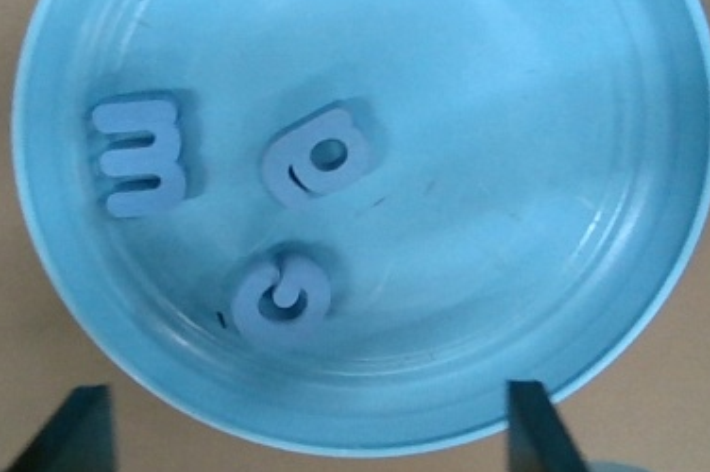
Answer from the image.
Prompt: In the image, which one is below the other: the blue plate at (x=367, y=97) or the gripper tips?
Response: The gripper tips

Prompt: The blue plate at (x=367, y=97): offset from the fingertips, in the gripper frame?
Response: 0.6 in right / 2.5 in up / 2.5 in forward

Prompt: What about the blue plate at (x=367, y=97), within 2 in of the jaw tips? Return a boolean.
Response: False

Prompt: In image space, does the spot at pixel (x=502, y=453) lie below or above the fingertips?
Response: Below

